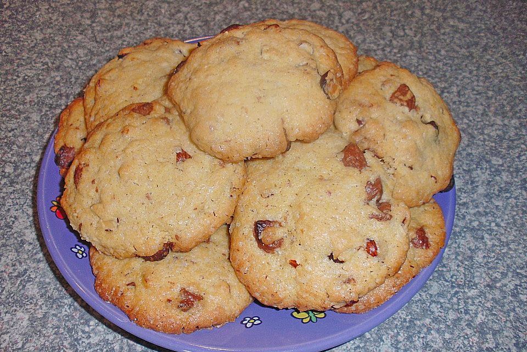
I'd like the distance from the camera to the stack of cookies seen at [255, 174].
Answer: Somewhere near 12.7 in.
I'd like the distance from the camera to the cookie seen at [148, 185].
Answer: Somewhere near 12.2 in.
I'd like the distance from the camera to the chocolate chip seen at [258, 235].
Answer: Somewhere near 12.1 in.
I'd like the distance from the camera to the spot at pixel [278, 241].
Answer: Somewhere near 12.1 in.
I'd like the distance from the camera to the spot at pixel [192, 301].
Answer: Somewhere near 12.1 in.
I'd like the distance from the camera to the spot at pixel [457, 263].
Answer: Somewhere near 15.3 in.
